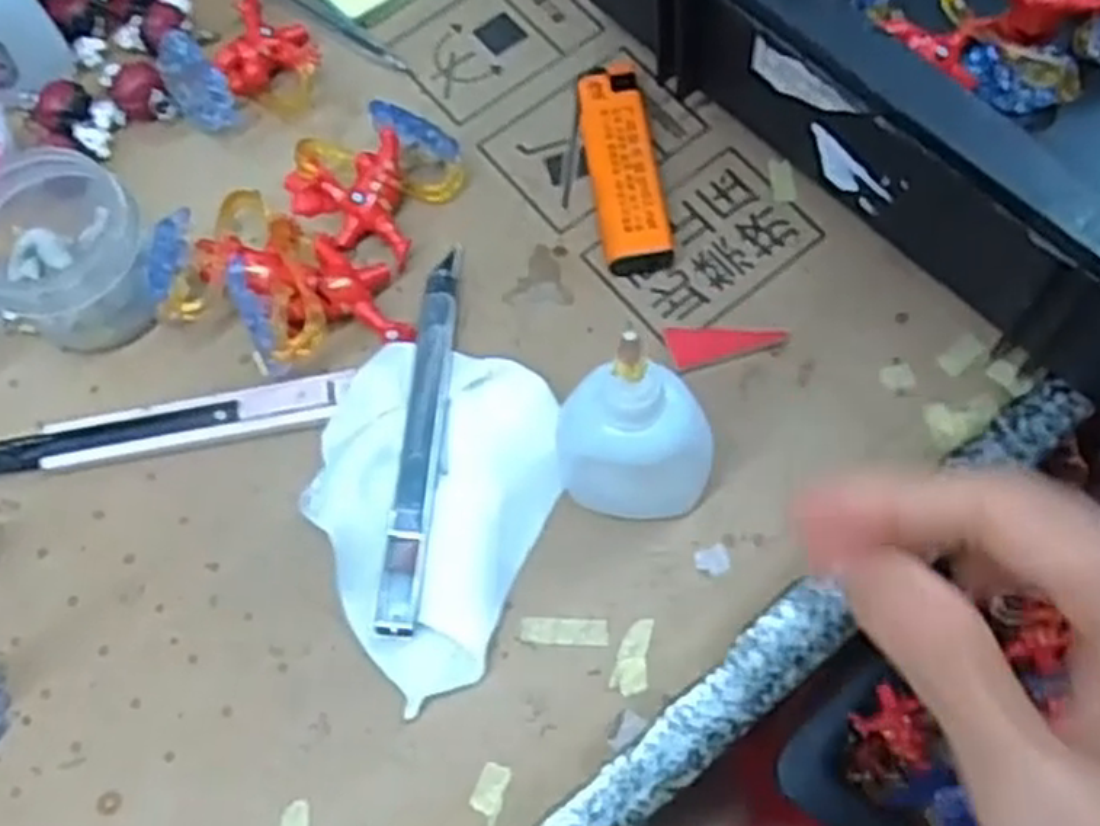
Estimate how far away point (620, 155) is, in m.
0.376
